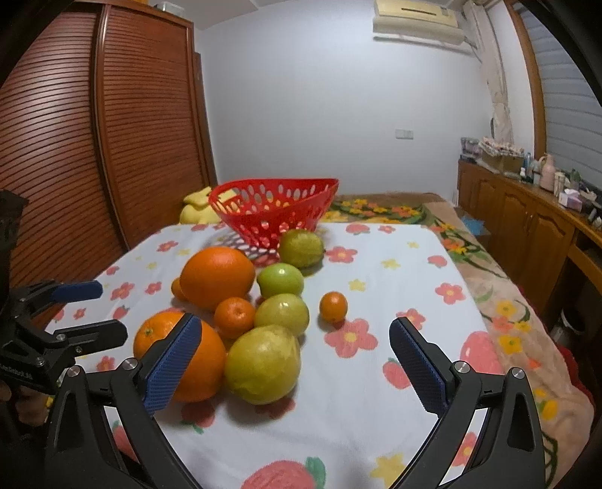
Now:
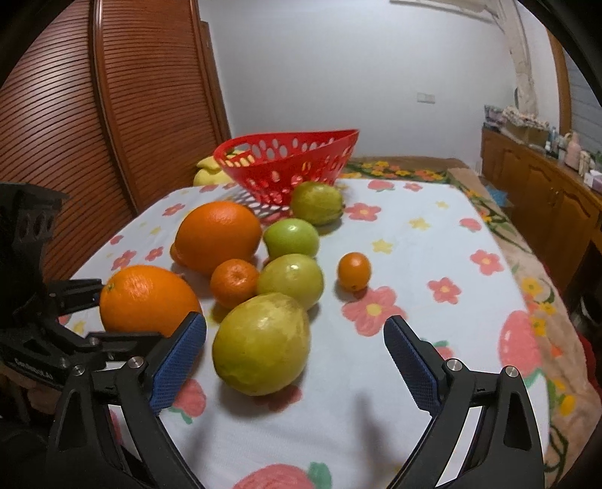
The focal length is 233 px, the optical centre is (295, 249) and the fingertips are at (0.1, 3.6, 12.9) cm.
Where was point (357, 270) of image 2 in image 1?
[336, 306]
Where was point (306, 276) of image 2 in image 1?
[296, 311]
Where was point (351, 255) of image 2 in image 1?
[331, 294]
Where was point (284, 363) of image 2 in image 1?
[283, 377]
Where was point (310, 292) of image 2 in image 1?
[299, 324]
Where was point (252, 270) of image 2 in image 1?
[249, 307]
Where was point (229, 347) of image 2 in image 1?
[241, 365]
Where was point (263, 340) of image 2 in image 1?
[267, 359]
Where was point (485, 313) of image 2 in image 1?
[447, 335]
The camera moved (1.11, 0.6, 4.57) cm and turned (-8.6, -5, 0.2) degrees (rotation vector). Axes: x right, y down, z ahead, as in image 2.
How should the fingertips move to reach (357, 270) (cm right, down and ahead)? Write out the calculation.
Match in image 1: (336, 306)
Lens distortion: small
With the camera's turn undone = (336, 306) rotated by (8.6, 5, -0.2) degrees = (356, 271)
Shift in x = 356 - 357 = -1 px, too small to triangulate
Depth ≈ 19.2 cm
Right of the camera ≈ 5.3 cm
Down from the camera ≈ 1.8 cm
Offset = (right, down, depth) - fingertips = (5.3, 1.8, 19.2) - (0.1, 3.6, 12.9) = (5.2, -1.8, 6.3) cm
Would closing now pinch that exact spot? no
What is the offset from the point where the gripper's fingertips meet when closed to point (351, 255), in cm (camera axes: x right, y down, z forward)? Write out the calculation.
Match in image 1: (331, 294)
Lens distortion: small
With the camera's turn undone = (331, 294) rotated by (8.6, 5, -0.2) degrees = (351, 259)
Shift in y = 259 - 255 = 4 px, too small to triangulate
Depth ≈ 20.1 cm
Right of the camera ≈ 5.0 cm
Down from the camera ≈ 0.6 cm
Offset = (right, down, depth) - fingertips = (5.0, 0.6, 20.1) - (0.1, 3.6, 12.9) = (4.9, -3.0, 7.2) cm
Would closing now pinch that exact spot? no
